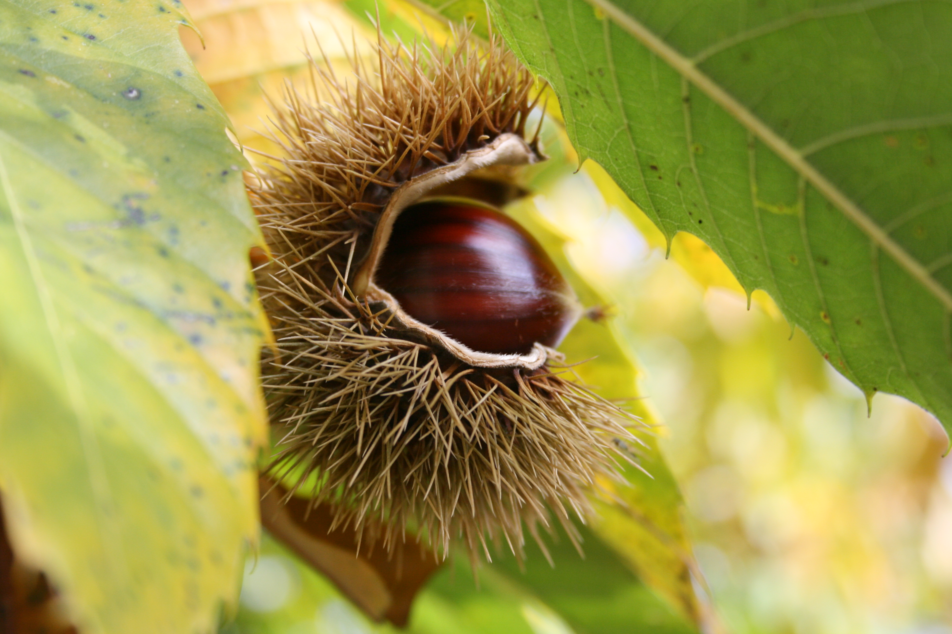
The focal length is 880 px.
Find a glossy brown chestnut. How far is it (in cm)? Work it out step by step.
Position in the image: (476, 277)
Opposite edges: (392, 234), (569, 327)
Size in pixels = sqrt((569 - 392)^2 + (327 - 234)^2) = 200 px
Physical size ≈ 2.8 cm
Depth = focal length * physical size / size in pixels = 880 * 2.8 / 200 = 12.3 cm
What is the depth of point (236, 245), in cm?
8.5
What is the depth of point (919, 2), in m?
0.095
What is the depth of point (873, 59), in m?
0.098
